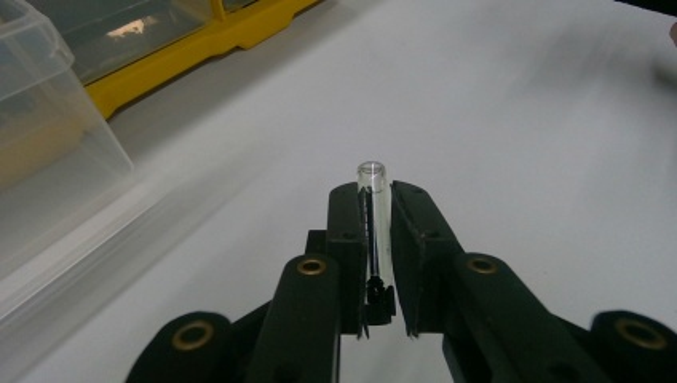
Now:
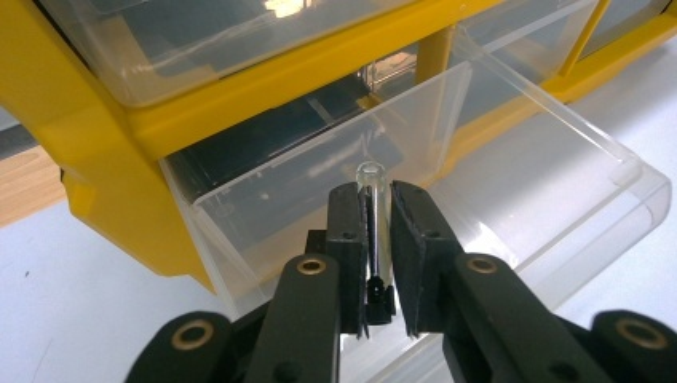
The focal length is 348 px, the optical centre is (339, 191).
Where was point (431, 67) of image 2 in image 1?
out of view
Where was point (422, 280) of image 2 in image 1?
on the gripper
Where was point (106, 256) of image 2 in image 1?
out of view
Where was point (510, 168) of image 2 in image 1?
[184, 107]
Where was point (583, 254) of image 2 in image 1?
[231, 161]
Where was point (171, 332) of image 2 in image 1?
on the gripper
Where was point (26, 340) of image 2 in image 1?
out of view
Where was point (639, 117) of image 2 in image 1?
[306, 51]
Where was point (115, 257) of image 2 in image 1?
out of view
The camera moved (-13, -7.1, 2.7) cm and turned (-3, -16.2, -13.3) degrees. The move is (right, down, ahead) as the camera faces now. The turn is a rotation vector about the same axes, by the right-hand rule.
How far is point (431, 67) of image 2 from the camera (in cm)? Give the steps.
In image 1: out of view, so can't triangulate
Estimated depth ≈ 15.3 cm
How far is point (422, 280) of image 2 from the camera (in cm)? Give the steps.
In image 1: it moves with the camera, so can't triangulate
Estimated depth ≈ 7.8 cm
